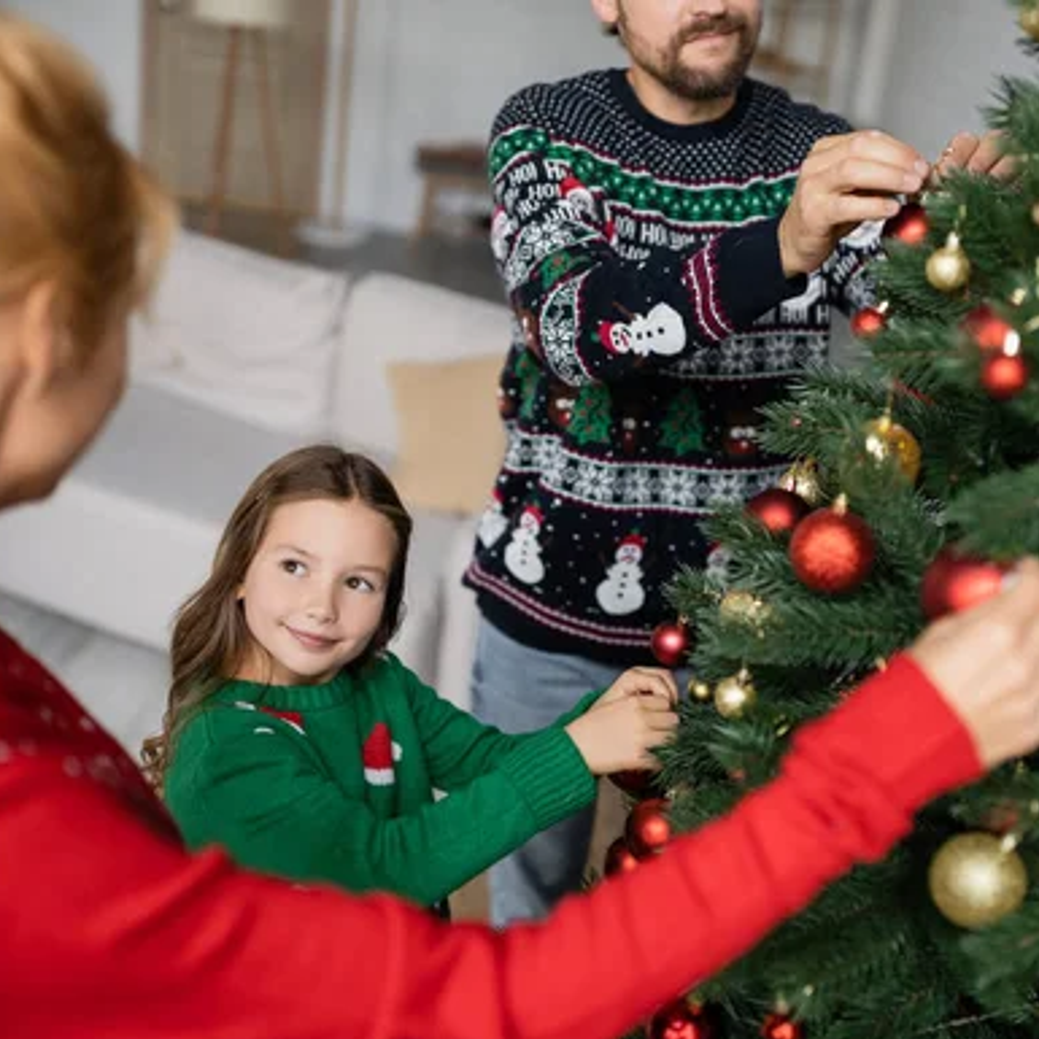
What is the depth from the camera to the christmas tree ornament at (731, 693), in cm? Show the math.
Edges: (736, 671), (736, 717)
Physical size parallel to the image plane ≈ 3.0 cm
Size in the image = 717 - 671 = 46 px
Focal length ≈ 1520 px
Distance = focal length · physical size / size in the image = 1520 · 3.0 / 46 = 99.1 cm
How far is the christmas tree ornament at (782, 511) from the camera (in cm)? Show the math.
Edges: (758, 494), (795, 527)
Physical size parallel to the image plane ≈ 3.3 cm
Size in the image = √((795 - 758)² + (527 - 494)²) = 50 px
Distance = focal length · physical size / size in the image = 1520 · 3.3 / 50 = 100.3 cm
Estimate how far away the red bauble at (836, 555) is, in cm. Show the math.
Edges: (831, 506), (831, 593)
Physical size parallel to the image plane ≈ 5.0 cm
Size in the image = 593 - 506 = 87 px
Distance = focal length · physical size / size in the image = 1520 · 5.0 / 87 = 87.4 cm
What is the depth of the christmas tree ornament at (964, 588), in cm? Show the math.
Edges: (920, 582), (1003, 581)
Physical size parallel to the image plane ≈ 3.8 cm
Size in the image = √((1003 - 920)² + (582 - 581)²) = 83 px
Distance = focal length · physical size / size in the image = 1520 · 3.8 / 83 = 69.6 cm
